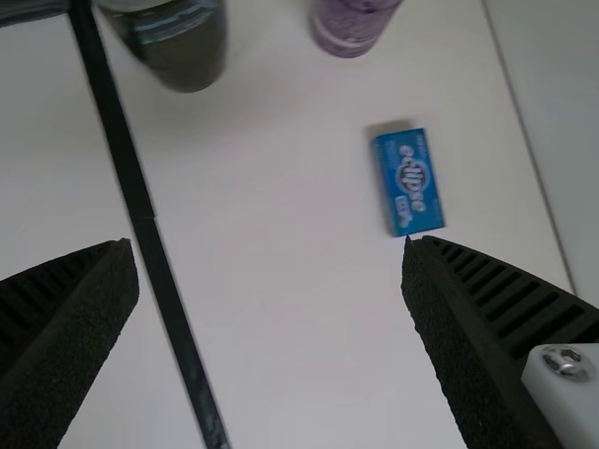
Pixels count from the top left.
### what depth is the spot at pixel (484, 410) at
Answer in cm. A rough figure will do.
7 cm

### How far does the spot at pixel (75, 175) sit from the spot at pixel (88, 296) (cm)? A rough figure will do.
24 cm

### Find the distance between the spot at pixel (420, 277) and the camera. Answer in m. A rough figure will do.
0.10 m

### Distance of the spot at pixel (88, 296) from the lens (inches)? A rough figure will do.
3 in

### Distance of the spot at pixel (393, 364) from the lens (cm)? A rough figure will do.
30 cm

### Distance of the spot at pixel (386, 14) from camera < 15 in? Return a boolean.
true

